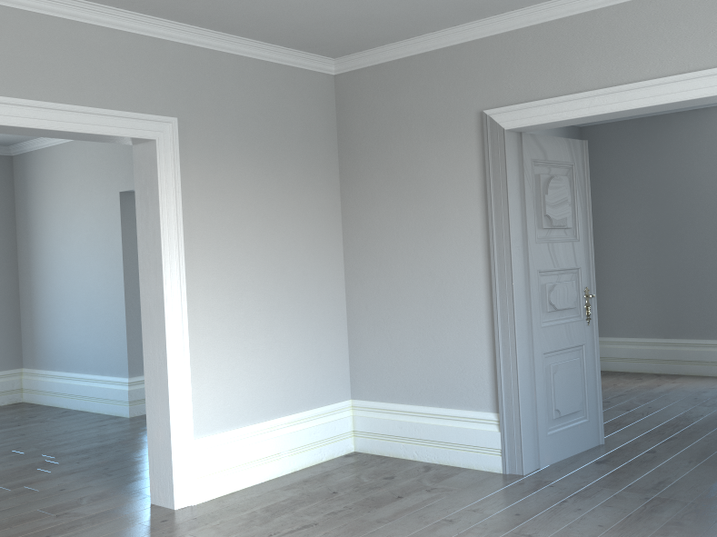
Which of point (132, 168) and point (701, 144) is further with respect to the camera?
point (701, 144)

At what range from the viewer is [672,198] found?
816cm

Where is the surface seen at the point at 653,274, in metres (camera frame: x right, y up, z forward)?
(3.05, -0.06, 8.33)

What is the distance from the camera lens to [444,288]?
5157mm

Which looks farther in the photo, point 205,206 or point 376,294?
point 376,294

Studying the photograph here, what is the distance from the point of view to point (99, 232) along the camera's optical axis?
7.67 meters

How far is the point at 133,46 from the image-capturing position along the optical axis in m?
4.41

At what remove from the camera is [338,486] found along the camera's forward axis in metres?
4.81

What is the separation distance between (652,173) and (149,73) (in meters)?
5.66

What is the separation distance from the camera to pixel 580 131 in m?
8.75

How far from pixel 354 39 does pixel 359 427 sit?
2612mm

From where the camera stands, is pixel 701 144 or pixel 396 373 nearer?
pixel 396 373

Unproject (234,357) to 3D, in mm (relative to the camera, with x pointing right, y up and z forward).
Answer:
(-749, -539, 4902)

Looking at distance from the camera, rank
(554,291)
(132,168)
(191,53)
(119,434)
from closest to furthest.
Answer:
(191,53)
(554,291)
(119,434)
(132,168)

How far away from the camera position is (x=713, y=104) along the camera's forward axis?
7.85 m

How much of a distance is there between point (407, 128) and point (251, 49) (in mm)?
1125

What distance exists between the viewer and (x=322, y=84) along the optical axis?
18.3ft

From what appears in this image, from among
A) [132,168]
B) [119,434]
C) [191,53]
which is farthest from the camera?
[132,168]

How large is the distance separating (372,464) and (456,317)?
1114mm

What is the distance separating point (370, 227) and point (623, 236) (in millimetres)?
4035

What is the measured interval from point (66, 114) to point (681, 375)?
21.2ft

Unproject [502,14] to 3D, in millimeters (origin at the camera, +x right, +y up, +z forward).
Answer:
(850, 1491, 4705)

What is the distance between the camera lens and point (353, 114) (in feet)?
18.3
